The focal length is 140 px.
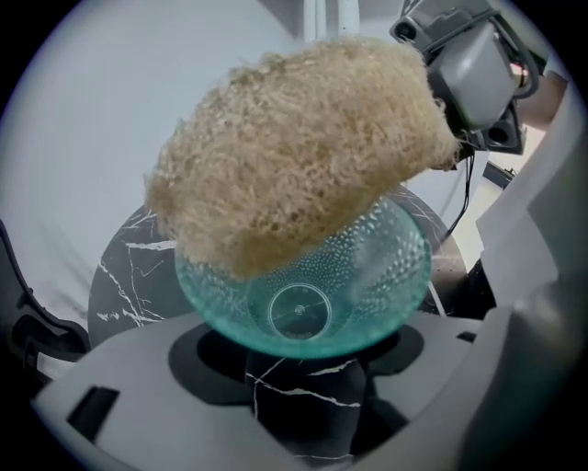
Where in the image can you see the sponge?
(295,155)

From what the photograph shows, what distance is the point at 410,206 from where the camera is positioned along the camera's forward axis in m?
0.252

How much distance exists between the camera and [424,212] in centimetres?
23.9

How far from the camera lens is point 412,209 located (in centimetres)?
24.3

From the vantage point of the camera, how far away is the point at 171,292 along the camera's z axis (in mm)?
113

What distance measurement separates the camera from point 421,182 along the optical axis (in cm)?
53.1

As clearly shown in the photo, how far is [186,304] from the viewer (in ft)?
0.349

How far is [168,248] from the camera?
16.0 cm
